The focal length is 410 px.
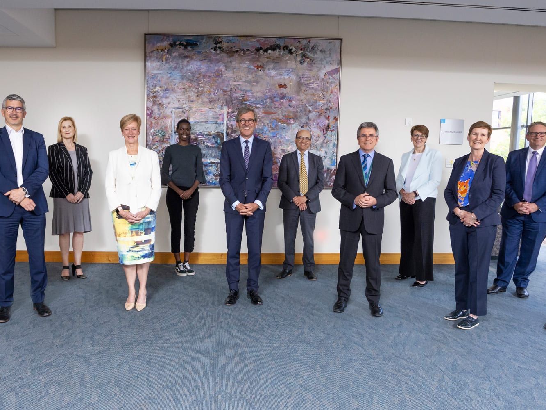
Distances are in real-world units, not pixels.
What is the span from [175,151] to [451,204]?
3.15m

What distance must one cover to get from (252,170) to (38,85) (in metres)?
3.52

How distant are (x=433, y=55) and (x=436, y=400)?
4860mm

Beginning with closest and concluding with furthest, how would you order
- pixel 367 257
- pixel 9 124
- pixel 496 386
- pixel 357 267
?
pixel 496 386 < pixel 9 124 < pixel 367 257 < pixel 357 267

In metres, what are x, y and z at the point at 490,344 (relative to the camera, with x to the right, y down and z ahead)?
(1.72, 1.11, 3.44)

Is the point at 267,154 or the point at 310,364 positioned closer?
the point at 310,364

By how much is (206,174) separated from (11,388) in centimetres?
359

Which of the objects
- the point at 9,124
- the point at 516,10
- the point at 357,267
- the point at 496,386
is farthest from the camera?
the point at 357,267

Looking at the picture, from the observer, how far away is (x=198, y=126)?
18.0ft

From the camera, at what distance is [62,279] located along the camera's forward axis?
4.75 metres

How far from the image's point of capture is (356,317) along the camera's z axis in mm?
3857

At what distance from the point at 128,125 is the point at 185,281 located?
2080 mm

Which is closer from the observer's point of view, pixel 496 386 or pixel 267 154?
pixel 496 386

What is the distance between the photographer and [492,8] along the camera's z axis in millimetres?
4638

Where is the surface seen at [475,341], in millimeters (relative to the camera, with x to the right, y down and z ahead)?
(1624, 1105, 3469)

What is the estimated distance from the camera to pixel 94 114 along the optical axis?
17.8 feet

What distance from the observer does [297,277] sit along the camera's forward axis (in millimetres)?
5191

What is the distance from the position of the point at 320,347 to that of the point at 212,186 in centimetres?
300

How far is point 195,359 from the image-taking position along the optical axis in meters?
2.92

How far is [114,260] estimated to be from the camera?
5.61 metres

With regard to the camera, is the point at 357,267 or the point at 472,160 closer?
the point at 472,160

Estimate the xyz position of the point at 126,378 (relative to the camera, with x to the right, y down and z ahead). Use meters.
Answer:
(-0.96, 1.14, 2.63)

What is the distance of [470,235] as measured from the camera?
371 cm
